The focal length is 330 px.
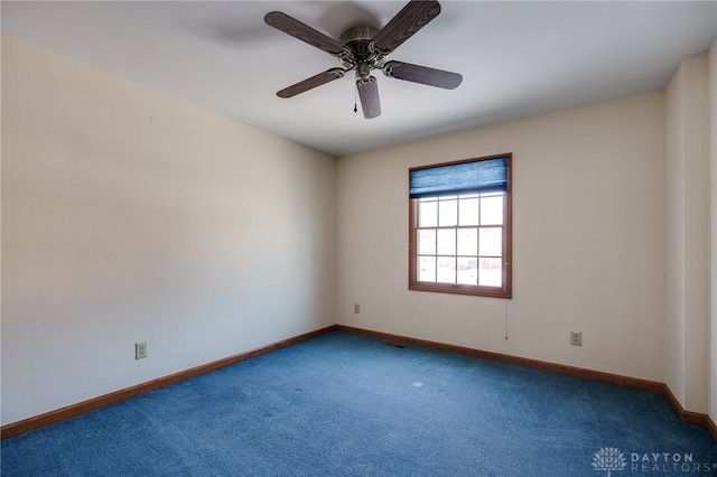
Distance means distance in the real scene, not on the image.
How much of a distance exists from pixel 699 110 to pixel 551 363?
91.6 inches

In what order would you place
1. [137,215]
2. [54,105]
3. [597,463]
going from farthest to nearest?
[137,215] → [54,105] → [597,463]

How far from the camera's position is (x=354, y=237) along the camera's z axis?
4594 millimetres

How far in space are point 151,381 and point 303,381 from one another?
1.25 metres

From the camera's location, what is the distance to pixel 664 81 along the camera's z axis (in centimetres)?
259

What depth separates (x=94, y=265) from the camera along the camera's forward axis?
2447 mm

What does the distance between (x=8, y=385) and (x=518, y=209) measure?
14.0ft

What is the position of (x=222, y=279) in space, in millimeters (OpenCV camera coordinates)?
(-1377, 414, 3303)

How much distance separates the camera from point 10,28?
2006mm

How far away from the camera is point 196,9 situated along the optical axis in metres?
1.83

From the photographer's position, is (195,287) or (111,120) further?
(195,287)

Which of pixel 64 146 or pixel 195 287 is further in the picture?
pixel 195 287

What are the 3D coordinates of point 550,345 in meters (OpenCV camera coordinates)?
(1.87, 1.04, 3.17)

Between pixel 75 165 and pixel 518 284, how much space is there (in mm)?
3952

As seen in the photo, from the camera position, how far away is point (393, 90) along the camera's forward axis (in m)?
2.76

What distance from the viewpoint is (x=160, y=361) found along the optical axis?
2.81 meters

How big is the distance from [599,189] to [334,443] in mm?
3058

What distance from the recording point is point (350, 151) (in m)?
4.52

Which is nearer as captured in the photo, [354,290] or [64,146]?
[64,146]

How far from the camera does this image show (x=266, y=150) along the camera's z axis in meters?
3.77

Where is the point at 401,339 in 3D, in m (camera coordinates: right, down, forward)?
(0.54, 1.28, 4.12)

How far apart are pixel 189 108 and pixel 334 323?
3.19 m

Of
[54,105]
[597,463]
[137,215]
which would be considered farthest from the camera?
[137,215]
